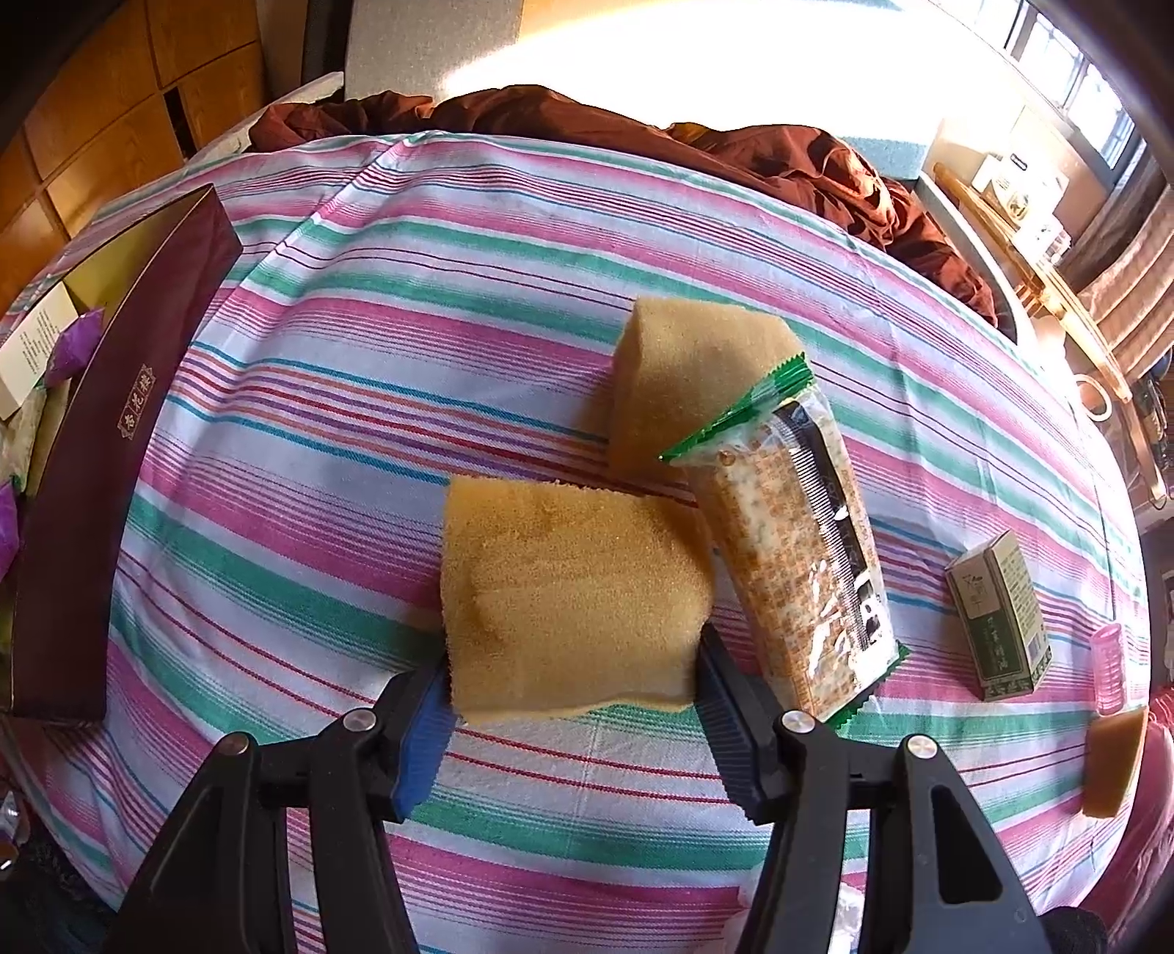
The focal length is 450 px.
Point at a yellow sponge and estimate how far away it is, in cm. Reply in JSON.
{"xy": [577, 597], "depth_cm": 10.1}
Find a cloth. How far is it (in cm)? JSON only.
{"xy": [422, 310], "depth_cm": 16.7}
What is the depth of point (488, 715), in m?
0.098
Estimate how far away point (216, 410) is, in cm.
14.7
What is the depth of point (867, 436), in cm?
17.5
